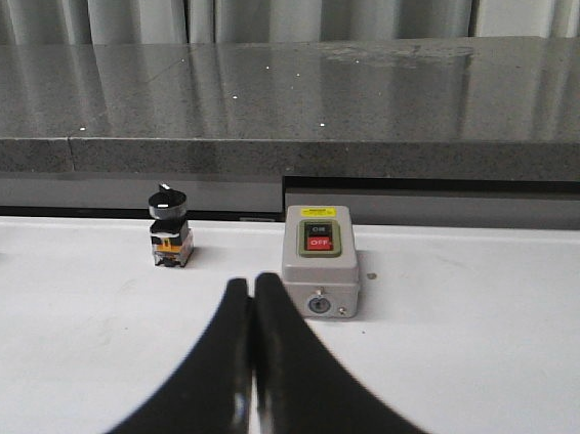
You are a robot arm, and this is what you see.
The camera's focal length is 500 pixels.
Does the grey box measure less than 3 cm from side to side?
No.

